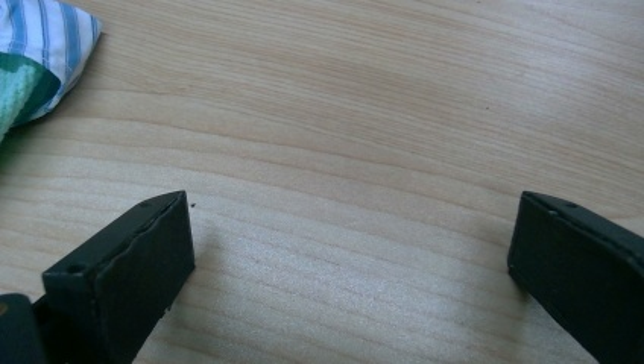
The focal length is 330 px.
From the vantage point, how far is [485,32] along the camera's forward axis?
139mm

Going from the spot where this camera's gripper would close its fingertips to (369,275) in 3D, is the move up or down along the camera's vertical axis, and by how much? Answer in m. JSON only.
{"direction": "down", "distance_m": 0.020}

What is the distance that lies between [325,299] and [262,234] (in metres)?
0.027

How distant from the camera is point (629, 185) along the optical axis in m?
0.106

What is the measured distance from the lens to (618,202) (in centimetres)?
10.3

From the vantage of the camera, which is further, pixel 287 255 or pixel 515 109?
pixel 515 109

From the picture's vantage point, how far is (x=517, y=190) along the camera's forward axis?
105mm

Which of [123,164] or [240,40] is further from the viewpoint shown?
[240,40]

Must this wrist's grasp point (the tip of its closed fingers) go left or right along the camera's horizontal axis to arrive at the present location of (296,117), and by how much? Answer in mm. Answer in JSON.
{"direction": "left", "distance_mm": 18}

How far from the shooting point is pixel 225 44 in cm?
13.6

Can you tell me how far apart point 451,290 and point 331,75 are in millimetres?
87

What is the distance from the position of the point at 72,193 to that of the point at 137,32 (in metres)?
0.076

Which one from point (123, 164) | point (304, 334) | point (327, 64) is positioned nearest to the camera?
point (304, 334)

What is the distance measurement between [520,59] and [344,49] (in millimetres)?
71

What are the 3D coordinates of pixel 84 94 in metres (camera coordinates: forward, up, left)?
(0.124, 0.033, 0.090)

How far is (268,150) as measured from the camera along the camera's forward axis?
0.113 metres

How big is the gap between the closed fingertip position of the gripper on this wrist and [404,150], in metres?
0.026

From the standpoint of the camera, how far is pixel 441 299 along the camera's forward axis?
9.0cm

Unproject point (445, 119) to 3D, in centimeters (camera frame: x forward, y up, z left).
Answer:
(11.9, 2.3, -4.5)

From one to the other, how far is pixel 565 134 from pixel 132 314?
139 millimetres

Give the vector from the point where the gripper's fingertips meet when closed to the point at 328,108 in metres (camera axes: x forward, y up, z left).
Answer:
(0.009, 0.033, 0.006)

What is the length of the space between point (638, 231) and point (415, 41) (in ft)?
0.327

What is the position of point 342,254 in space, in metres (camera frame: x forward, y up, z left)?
(0.096, -0.021, -0.006)

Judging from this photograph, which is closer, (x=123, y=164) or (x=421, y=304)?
(x=421, y=304)

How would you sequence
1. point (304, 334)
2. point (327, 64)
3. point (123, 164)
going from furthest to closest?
point (327, 64)
point (123, 164)
point (304, 334)

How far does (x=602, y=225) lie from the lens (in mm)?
62

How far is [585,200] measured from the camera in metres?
0.104
